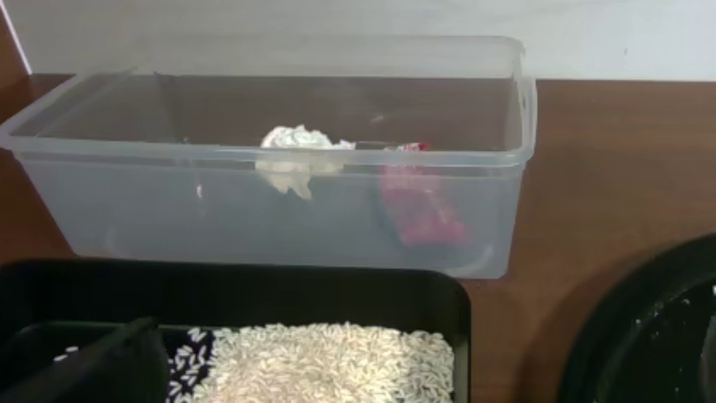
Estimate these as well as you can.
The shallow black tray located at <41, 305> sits 12.7in from the gripper's fingertips.
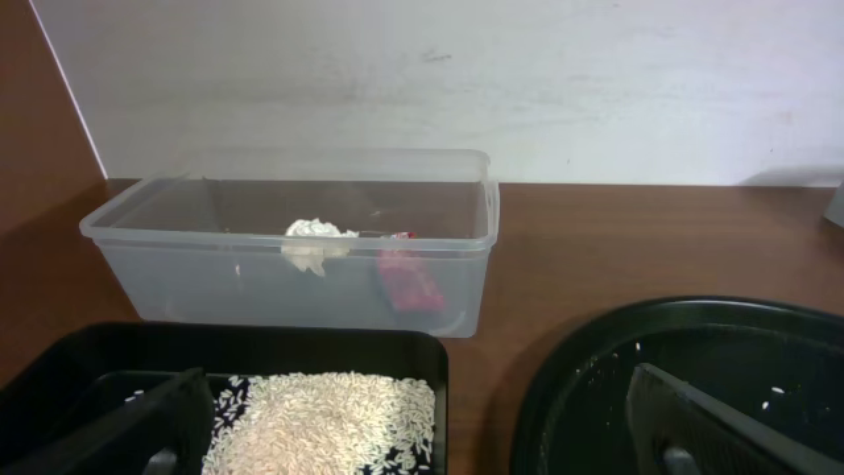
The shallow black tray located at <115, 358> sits 12.7in from the gripper's fingertips.
